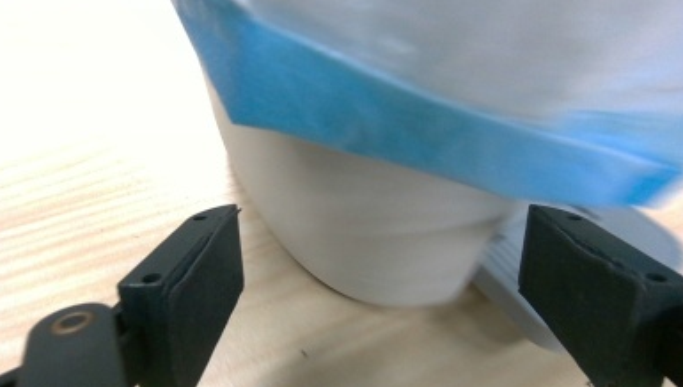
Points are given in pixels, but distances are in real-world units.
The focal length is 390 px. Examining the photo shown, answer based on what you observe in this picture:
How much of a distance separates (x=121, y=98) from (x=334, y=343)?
18.4 cm

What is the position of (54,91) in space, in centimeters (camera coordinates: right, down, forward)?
(-16.3, -5.8, 22.2)

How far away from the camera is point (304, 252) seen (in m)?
0.14

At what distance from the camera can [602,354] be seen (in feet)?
0.22

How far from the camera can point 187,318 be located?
0.226 ft

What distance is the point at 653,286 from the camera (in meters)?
0.06

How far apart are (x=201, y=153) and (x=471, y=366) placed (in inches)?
6.00

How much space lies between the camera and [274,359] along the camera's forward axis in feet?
0.42

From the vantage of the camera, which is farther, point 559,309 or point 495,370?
point 495,370

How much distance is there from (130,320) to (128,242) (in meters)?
0.10

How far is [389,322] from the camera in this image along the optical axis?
139 millimetres

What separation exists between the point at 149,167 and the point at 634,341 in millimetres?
190

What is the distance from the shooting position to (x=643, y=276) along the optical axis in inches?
2.45

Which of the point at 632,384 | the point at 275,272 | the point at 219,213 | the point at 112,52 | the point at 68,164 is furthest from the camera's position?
the point at 112,52

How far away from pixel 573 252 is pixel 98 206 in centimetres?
17.8

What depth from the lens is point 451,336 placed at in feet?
0.45

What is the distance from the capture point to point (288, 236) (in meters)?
0.14

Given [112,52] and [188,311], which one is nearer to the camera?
[188,311]

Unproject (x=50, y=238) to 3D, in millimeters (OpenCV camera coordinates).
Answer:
(-117, 18, 156)

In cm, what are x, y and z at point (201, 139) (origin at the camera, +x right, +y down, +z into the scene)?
(-7.2, -2.8, 20.0)

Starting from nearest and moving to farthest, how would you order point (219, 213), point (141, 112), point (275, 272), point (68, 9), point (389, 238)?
point (219, 213) < point (389, 238) < point (275, 272) < point (141, 112) < point (68, 9)
